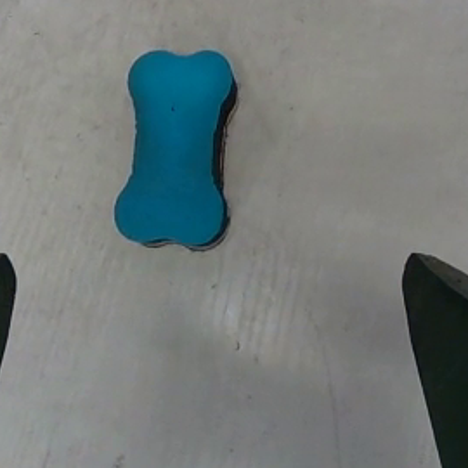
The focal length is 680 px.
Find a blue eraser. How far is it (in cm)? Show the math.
Position in the image: (184, 92)
Edges: (169, 242), (181, 57)
Apparent size = sqrt((181 - 169)**2 + (242 - 57)**2) = 185 px
True size ~ 6.8 cm
Depth = focal length * true size / apparent size = 680 * 6.8 / 185 = 25.0 cm
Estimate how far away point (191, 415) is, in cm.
24.1
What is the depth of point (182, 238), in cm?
23.6
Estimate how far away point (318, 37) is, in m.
0.26
